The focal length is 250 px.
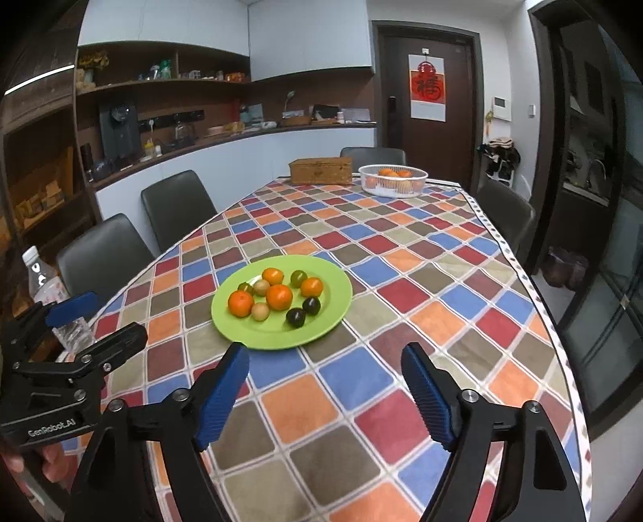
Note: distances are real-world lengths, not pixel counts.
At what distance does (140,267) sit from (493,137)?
101.38 inches

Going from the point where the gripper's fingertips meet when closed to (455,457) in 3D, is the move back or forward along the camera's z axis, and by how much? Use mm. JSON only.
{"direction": "back", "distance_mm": 80}

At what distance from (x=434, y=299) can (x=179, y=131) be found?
5.822 ft

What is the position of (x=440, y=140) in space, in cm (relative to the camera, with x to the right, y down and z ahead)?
(106.7, -126.2, 186.4)

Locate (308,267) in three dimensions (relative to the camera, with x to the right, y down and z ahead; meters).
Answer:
(-0.028, -0.016, 0.429)

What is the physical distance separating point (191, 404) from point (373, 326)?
0.28 m

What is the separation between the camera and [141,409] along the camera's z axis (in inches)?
2.45

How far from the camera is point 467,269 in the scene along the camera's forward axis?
0.42 meters

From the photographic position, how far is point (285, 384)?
0.857ft

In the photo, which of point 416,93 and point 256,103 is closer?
point 416,93

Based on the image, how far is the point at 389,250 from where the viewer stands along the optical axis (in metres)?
0.49

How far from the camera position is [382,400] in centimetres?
23.7

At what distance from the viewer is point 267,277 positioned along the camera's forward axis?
39.0 centimetres

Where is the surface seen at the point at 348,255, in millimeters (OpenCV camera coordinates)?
(45, -42, 485)

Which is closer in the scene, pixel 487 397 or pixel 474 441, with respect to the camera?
pixel 474 441

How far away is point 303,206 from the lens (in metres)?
0.74

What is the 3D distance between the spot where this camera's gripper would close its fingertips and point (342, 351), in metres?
0.18

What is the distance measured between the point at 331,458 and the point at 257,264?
1.124ft

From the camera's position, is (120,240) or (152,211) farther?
(152,211)

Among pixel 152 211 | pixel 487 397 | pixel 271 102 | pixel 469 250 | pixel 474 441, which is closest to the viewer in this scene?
pixel 474 441

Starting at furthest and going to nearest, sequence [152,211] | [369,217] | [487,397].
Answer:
[152,211] → [369,217] → [487,397]

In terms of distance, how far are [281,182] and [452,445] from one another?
1111mm

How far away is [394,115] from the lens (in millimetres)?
1855

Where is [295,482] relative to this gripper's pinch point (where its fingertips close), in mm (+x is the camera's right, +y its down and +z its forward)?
(-29, 152, 39)

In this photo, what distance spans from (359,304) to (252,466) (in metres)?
0.26

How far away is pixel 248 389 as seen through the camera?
0.26m

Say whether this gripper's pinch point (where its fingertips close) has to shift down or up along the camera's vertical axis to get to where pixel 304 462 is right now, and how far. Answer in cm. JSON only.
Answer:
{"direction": "down", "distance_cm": 13.9}
